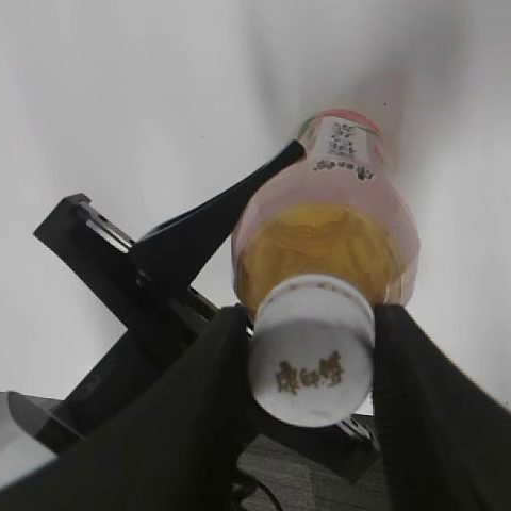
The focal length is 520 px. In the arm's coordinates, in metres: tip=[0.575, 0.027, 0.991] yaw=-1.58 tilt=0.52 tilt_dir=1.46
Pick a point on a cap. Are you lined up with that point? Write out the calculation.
Cap: pixel (312, 365)
Going straight down, the gripper lands at: (312, 346)
Error right in the picture: about 0.005 m
Error up in the picture: about 0.002 m
Picture right, in the arm's axes = (cos(yaw), sin(yaw)) = (cos(-1.58), sin(-1.58)) = (-0.009, -1.000)
Picture up, in the arm's axes = (-sin(yaw), cos(yaw)) = (1.000, -0.009)
Move = error right * picture right + error up * picture up = 0.005 * (-0.009, -1.000) + 0.002 * (1.000, -0.009) = (0.002, -0.005) m
Target = tip + move = (0.575, 0.027) + (0.002, -0.005) = (0.577, 0.022) m
Distance to move = sqrt(0.002^2 + (-0.005)^2) = 0.005 m
Lined up (within 0.02 m)? 0.005 < 0.02, so yes
